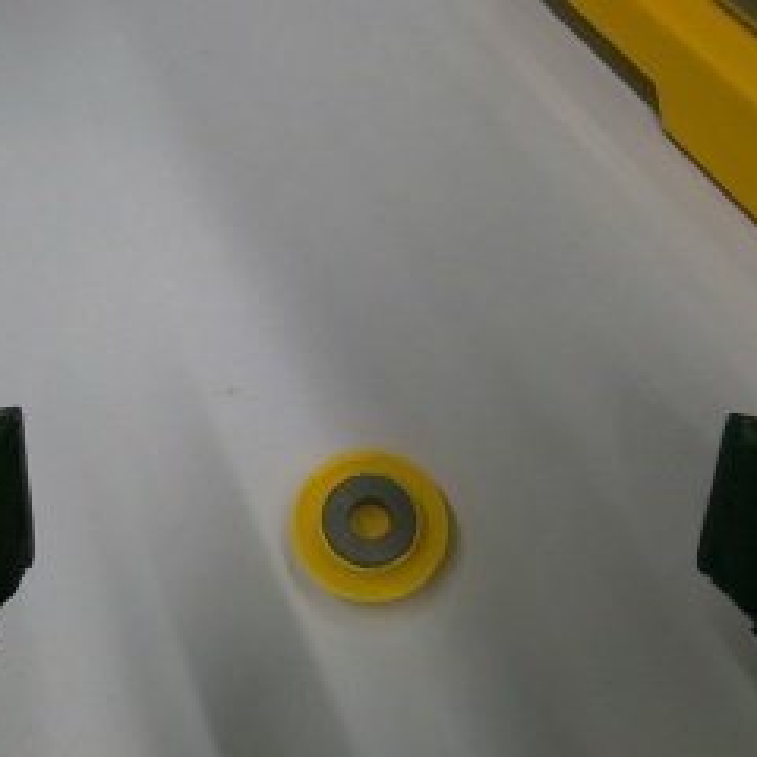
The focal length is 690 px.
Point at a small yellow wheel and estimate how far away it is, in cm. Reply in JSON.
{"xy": [373, 512], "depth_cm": 13.4}
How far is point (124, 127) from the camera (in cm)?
19.3
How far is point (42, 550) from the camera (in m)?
0.137
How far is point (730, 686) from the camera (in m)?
0.119
